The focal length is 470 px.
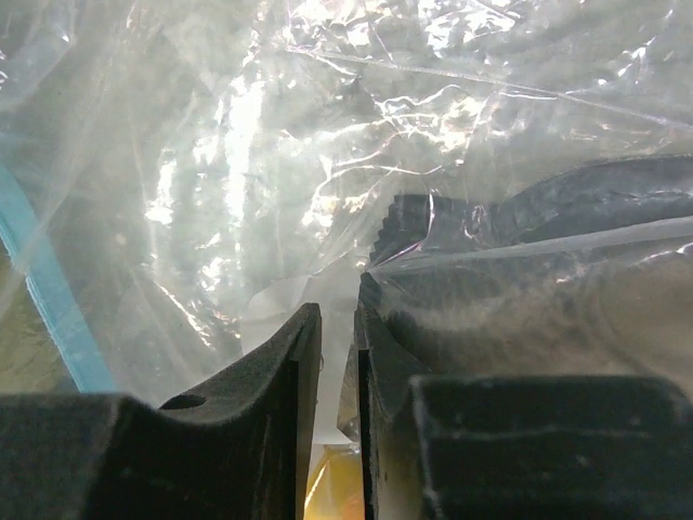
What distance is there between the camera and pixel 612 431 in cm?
3.2

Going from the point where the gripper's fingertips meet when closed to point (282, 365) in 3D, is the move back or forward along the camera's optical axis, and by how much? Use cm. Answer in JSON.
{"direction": "back", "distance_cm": 5.4}

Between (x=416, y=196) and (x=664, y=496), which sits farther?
(x=416, y=196)

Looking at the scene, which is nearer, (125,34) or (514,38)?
(514,38)

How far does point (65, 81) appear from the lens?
0.205m

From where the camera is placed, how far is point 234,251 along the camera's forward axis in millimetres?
177

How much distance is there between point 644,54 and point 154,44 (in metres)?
0.161

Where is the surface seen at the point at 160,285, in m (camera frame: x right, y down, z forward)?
(-0.076, 0.010, 0.194)

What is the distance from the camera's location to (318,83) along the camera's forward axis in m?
0.144

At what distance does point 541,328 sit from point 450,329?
2.5 centimetres

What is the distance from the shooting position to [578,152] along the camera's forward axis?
0.111 m

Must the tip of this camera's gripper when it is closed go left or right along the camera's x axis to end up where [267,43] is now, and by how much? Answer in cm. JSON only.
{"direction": "left", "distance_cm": 2.2}

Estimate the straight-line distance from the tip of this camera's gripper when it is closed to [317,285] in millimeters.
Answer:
17

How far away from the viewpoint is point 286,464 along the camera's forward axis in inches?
3.24

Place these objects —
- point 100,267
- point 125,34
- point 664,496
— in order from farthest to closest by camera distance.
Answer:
point 100,267 → point 125,34 → point 664,496

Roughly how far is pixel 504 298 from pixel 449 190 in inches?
1.31

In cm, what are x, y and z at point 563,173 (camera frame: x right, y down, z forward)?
(5.3, -2.1, 11.3)

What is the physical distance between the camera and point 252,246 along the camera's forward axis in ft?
0.568

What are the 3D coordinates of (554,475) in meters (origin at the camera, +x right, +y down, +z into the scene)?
(0.013, 0.014, 0.030)

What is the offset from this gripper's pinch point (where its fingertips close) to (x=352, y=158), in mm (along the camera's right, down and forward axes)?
(5, -49, -4)

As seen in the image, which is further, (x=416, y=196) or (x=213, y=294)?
(x=213, y=294)

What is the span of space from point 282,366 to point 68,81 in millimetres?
183

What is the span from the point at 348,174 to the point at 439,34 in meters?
0.048

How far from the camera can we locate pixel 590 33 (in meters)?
0.102

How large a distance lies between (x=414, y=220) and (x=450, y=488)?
0.370ft

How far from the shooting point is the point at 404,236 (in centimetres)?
14.1

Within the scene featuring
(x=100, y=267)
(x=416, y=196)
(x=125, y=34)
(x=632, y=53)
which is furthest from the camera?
(x=100, y=267)
